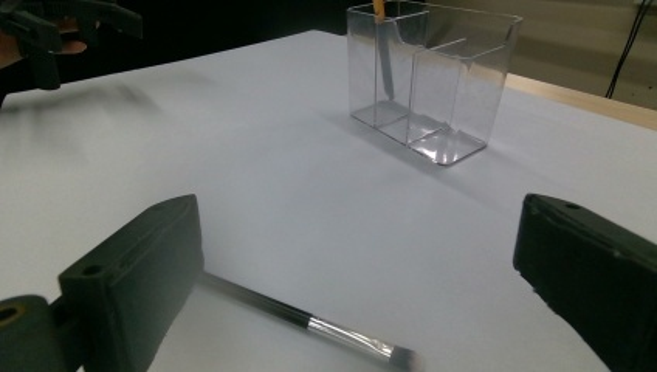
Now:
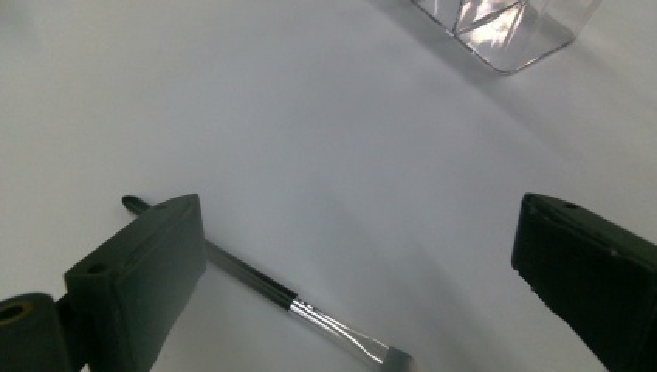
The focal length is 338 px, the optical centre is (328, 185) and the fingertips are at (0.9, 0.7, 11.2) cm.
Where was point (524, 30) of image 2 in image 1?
[451, 141]
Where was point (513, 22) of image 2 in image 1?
[443, 137]
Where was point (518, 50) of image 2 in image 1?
[450, 152]
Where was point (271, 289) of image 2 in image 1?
[286, 309]
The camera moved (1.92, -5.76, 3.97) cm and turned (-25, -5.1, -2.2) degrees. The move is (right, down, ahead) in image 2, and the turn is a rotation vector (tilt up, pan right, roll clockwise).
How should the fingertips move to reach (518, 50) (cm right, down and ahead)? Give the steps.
In image 1: (450, 152)
Lens distortion: small
With the camera's turn undone = (450, 152) rotated by (25, 5.1, 2.2) degrees = (513, -13)
Parallax in y = -13 - 50 = -63 px
Pixels from centre = -13 - 185 = -198 px
Depth = (focal length * move down - pixels from centre * move ahead) / parallax = (338 * (-5.76) - (-198) * 3.97) / (-63) = (-1946.88 - (-786.06)) / (-63) = -1160.82 / (-63) = 18.4 cm
Right of the camera ~ 10.5 cm
Down from the camera ~ -7.4 cm
Offset = (right, down, depth) - fingertips = (10.5, -7.4, 18.4) - (0.9, 0.7, 11.2) = (9.6, -8.1, 7.2) cm
Between the fingers? no
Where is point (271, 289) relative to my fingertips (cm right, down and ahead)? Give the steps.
In image 1: (286, 309)
Lens distortion: small
With the camera's turn undone = (286, 309) rotated by (25, 5.1, 2.2) degrees = (317, 155)
Parallax in y = 155 - 289 = -134 px
Pixels from centre = 155 - 185 = -30 px
Depth = (focal length * move down - pixels from centre * move ahead) / parallax = (338 * (-5.76) - (-30) * 3.97) / (-134) = (-1946.88 - (-119.1)) / (-134) = -1827.78 / (-134) = 13.6 cm
Right of the camera = (x - centre x) * depth / focal length = (271 - 328) * 13.6 / 338 = -2.3 cm
Down from the camera = (y - centre y) * depth / focal length = (289 - 185) * 13.6 / 338 = 4.2 cm
Offset = (right, down, depth) - fingertips = (-2.3, 4.2, 13.6) - (0.9, 0.7, 11.2) = (-3.2, 3.5, 2.4) cm
Between the fingers? no
